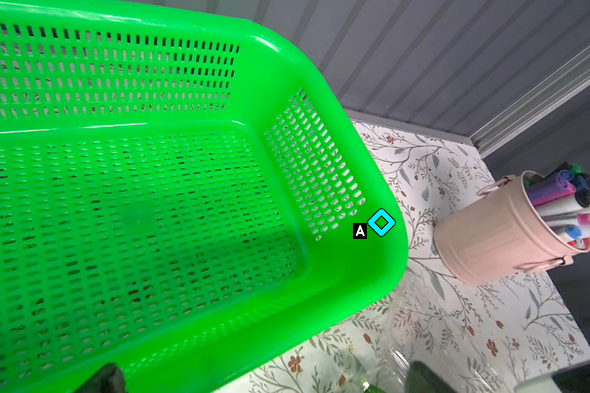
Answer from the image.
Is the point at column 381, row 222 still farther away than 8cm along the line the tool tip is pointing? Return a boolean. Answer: True
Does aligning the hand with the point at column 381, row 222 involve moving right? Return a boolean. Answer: True
